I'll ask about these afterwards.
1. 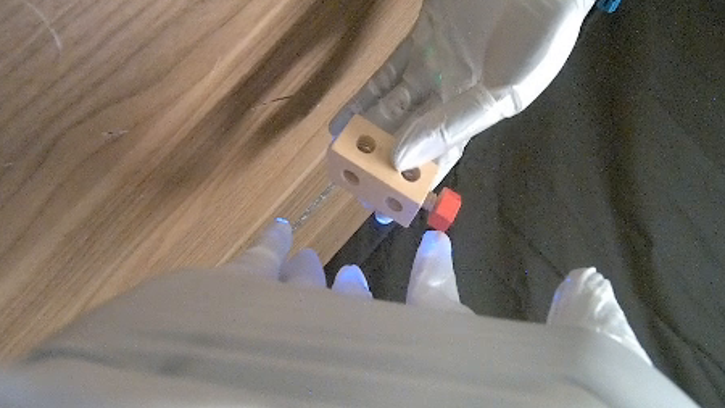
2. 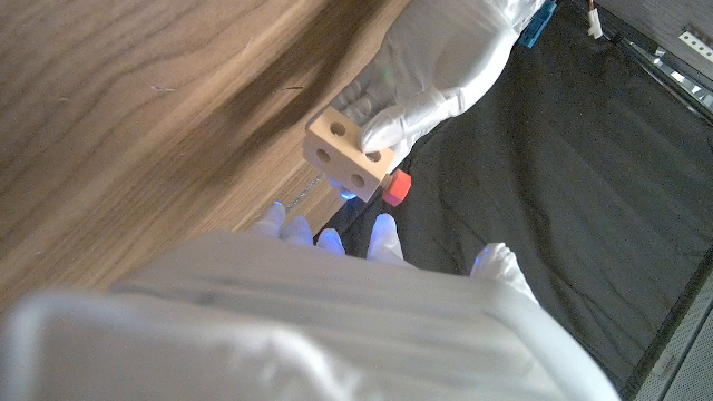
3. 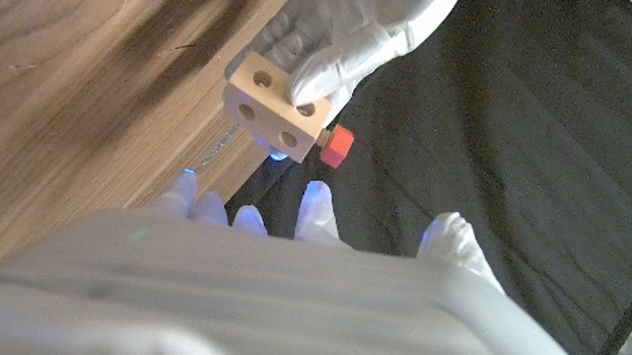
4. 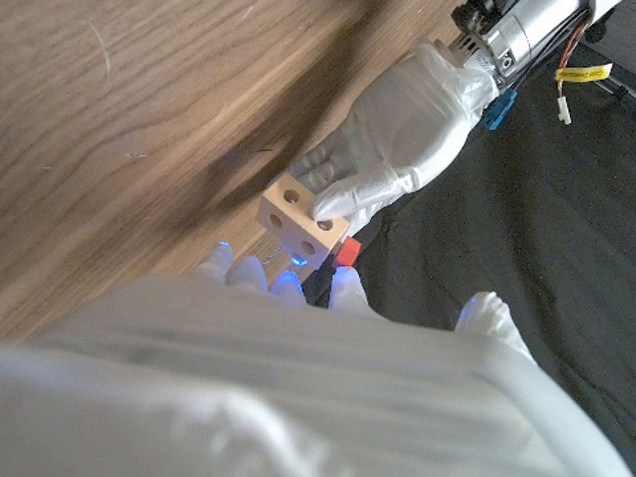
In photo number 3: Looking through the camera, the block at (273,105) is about 0.200 m away.
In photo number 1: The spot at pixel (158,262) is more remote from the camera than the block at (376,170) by 0.084 m.
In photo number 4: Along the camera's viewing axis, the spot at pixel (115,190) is 0.194 m out.
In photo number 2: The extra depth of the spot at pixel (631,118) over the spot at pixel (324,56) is 0.507 m.
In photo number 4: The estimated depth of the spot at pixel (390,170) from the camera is 0.221 m.
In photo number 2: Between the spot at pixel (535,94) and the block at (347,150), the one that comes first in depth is the block at (347,150).
